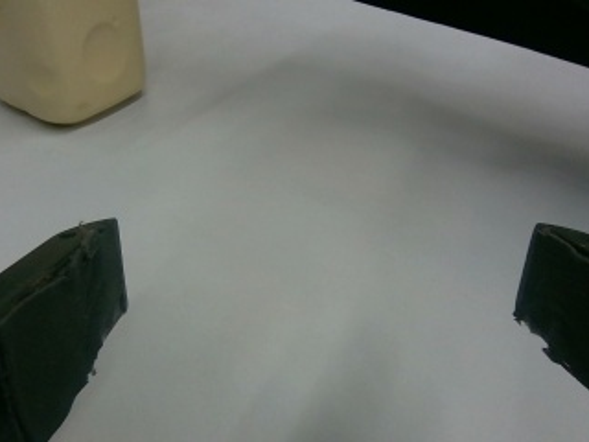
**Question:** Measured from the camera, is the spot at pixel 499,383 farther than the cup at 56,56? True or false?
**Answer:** false

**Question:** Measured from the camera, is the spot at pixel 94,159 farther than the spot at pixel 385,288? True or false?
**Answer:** true

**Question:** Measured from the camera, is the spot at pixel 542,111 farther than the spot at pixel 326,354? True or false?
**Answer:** true

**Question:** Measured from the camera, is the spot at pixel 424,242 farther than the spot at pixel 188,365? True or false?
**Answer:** true

